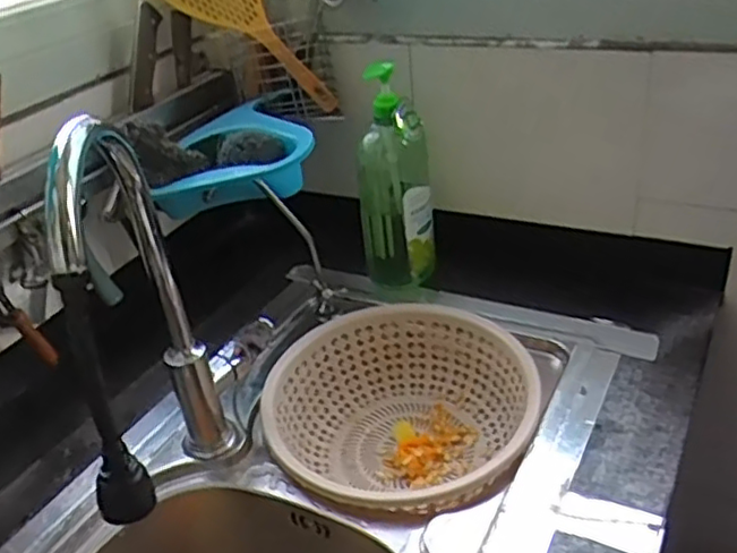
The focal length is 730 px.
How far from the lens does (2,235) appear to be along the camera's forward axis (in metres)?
0.81

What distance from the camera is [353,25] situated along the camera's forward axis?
1.10 metres

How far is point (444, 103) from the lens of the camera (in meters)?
1.24

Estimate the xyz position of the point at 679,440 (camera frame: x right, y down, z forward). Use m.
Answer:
(0.310, 0.163, 0.729)

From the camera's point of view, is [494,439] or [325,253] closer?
[494,439]

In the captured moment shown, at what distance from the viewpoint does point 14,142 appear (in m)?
0.93

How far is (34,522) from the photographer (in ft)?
2.37

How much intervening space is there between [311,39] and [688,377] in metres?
0.68

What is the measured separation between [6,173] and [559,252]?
70.0 cm

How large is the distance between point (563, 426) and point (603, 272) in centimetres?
30.8

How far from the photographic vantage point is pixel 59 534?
70.7 cm

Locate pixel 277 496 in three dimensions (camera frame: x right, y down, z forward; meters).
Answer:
(-0.091, 0.222, 0.739)

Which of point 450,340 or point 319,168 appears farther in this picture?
point 319,168

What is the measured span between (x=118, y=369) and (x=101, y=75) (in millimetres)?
407

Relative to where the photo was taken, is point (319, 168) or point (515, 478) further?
point (319, 168)

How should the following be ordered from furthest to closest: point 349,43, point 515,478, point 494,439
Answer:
point 349,43 > point 494,439 > point 515,478

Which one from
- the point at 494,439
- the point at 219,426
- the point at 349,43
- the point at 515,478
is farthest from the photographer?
the point at 349,43

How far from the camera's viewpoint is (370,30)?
1.10 m

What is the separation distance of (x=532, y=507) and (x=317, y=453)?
30.3cm

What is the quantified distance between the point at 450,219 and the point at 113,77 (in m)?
0.51

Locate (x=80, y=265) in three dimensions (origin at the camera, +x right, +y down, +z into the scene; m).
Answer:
(-0.186, -0.007, 0.473)

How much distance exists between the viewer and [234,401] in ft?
2.87

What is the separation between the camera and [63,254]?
0.48 meters
